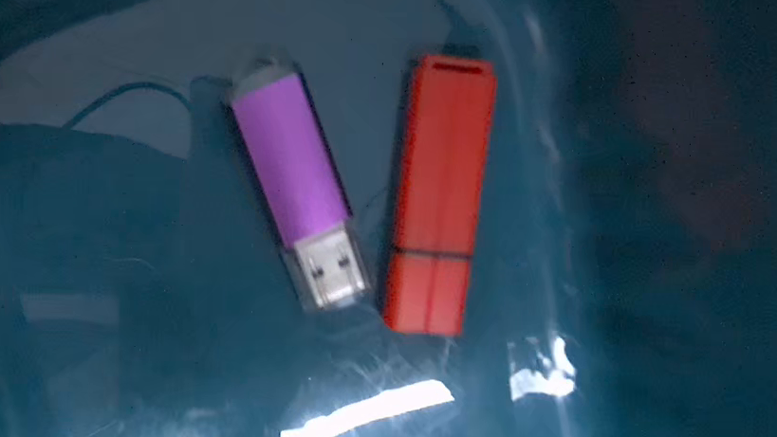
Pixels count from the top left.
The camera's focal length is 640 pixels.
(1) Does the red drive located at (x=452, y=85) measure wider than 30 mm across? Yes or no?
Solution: No
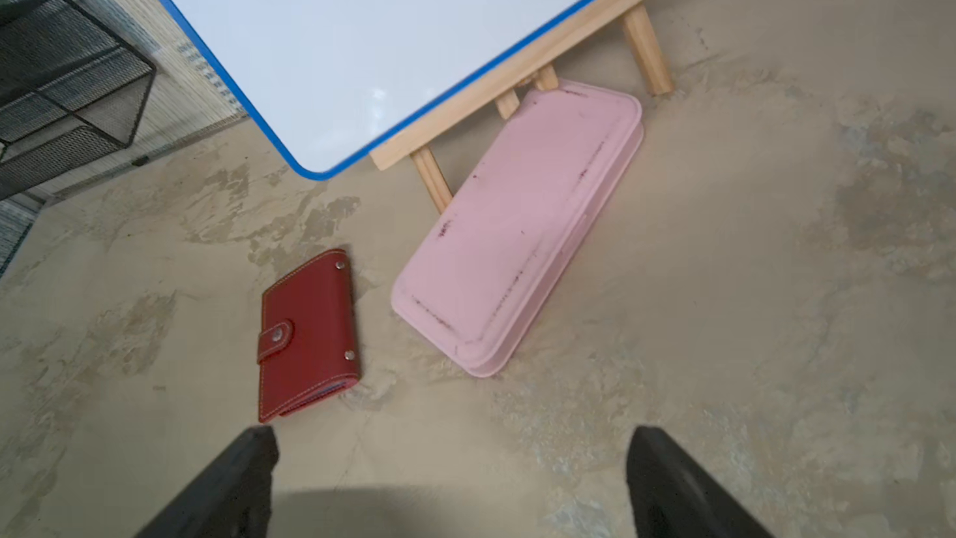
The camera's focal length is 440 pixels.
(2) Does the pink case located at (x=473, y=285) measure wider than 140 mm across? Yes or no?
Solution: No
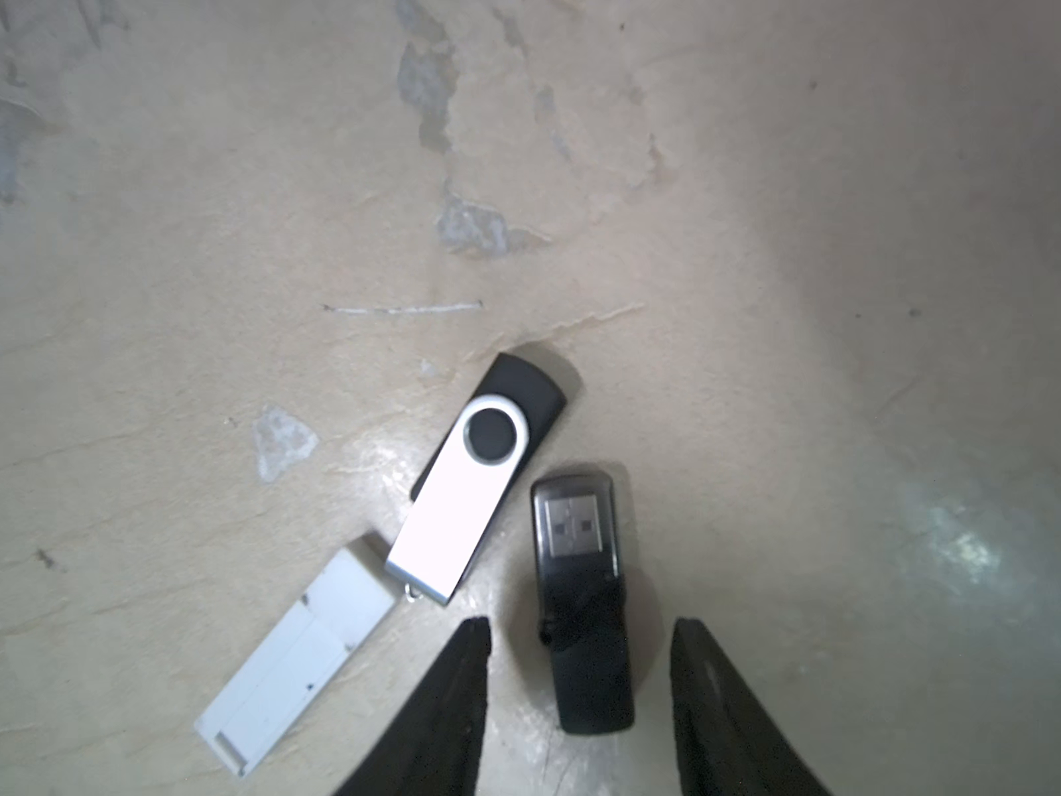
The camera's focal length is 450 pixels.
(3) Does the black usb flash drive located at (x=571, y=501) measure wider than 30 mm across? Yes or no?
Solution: No
